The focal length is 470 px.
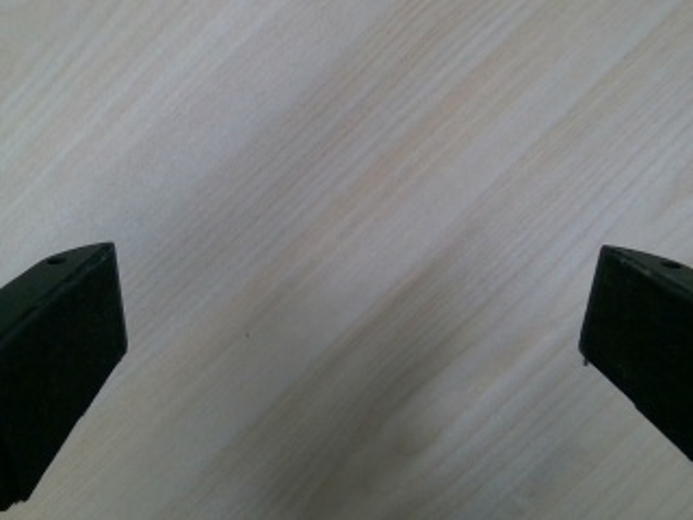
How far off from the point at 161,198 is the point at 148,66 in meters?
0.04

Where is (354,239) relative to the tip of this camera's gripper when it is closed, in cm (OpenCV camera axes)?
(-0.2, -0.8, 2.5)

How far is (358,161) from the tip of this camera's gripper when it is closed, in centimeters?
4.0

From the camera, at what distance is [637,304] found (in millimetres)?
82

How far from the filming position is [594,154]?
0.463 ft

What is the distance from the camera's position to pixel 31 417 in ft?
0.20

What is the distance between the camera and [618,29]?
0.471 feet

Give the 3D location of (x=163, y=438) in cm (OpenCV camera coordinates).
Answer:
(-5.2, 5.1, 13.0)

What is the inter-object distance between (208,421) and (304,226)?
0.203 feet

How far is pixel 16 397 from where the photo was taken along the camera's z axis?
0.193ft

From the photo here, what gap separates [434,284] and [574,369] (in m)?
0.05

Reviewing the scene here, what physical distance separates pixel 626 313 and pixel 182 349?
108mm

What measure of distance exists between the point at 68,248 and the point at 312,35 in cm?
9.5

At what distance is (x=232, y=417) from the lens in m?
0.13

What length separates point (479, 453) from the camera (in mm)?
135

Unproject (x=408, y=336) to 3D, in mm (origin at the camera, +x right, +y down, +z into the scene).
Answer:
(17, 22, 136)

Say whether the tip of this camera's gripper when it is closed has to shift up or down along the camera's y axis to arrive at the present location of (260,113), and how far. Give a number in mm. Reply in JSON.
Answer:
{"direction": "up", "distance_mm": 45}

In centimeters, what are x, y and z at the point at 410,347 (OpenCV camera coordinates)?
(1.8, 2.5, 13.6)

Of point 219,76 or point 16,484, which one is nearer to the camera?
point 16,484

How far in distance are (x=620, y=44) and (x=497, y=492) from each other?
13.6 centimetres

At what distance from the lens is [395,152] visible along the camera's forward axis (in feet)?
0.45

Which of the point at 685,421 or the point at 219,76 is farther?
the point at 219,76

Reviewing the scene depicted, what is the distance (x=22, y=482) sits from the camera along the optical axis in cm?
6.0

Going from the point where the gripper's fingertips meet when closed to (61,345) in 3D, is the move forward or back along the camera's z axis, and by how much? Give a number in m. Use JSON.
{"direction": "back", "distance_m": 0.043}

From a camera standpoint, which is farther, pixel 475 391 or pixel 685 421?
pixel 475 391
